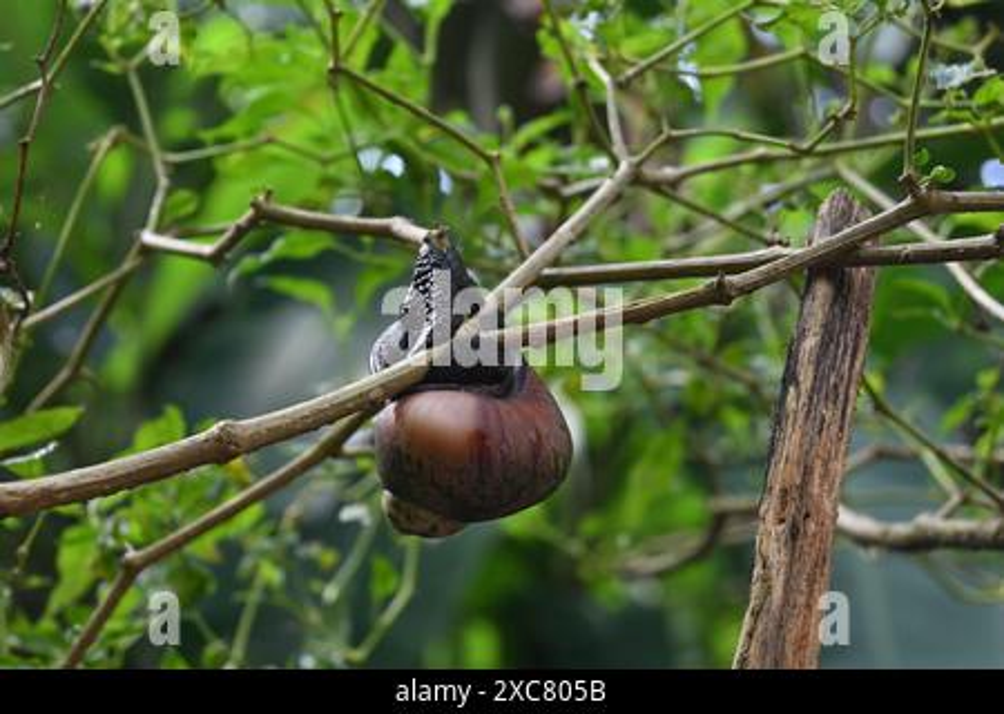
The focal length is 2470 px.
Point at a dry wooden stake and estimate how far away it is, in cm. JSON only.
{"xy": [806, 456], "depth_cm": 65.7}
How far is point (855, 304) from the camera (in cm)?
68.0
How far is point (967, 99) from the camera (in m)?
0.758
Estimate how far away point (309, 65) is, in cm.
84.8
